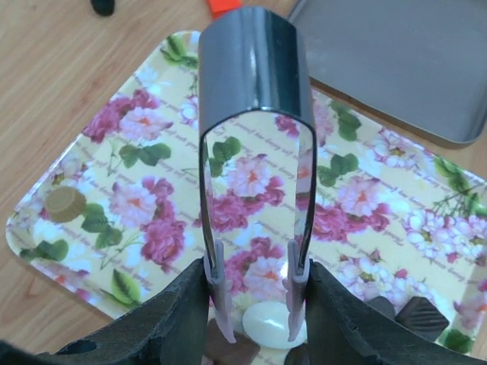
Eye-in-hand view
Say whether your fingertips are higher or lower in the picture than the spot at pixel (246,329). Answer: higher
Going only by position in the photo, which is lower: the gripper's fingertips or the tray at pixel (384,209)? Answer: the gripper's fingertips
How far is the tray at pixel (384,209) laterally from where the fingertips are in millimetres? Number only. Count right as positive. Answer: 90
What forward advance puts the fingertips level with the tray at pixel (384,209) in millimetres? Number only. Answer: 113
